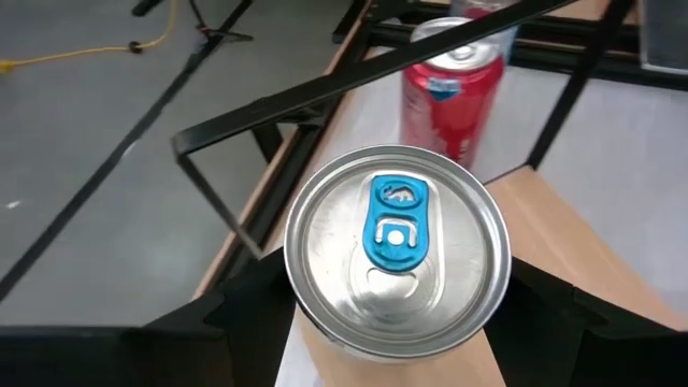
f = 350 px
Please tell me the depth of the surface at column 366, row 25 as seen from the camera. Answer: Roughly 420 millimeters from the viewpoint.
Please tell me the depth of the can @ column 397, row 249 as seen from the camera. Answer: Roughly 82 millimeters from the viewpoint.
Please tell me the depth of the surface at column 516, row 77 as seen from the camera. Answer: Roughly 369 millimeters from the viewpoint.
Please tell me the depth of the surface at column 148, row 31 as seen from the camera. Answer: Roughly 2116 millimeters from the viewpoint.
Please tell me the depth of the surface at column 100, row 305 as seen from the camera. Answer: Roughly 1200 millimeters from the viewpoint.
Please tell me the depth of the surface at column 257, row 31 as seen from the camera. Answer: Roughly 1995 millimeters from the viewpoint.
